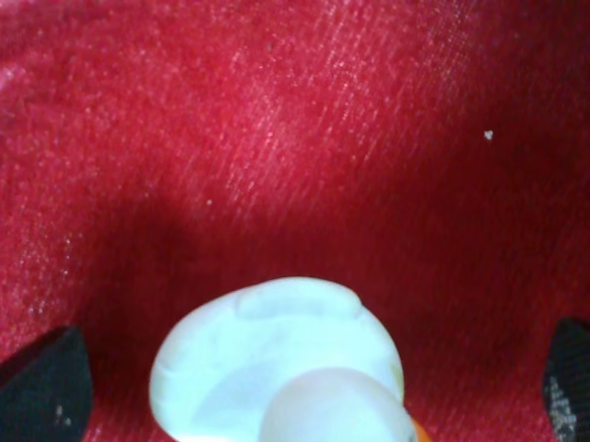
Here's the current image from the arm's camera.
I'm checking: pixel x=88, y=260 further than 10 inches from the camera?
[A] Yes
[B] No
B

I'm checking: pixel x=387, y=270 further than 4 inches from the camera?
[A] Yes
[B] No
A

I'm checking: pixel x=555, y=281 further than 7 inches from the camera?
[A] Yes
[B] No
B

I'm checking: pixel x=61, y=370 further than 9 inches from the camera?
[A] Yes
[B] No
B

I'm checking: pixel x=582, y=87 further than 2 inches from the camera?
[A] No
[B] Yes
B

I'm checking: pixel x=64, y=218 further than 3 inches from the camera?
[A] Yes
[B] No
A

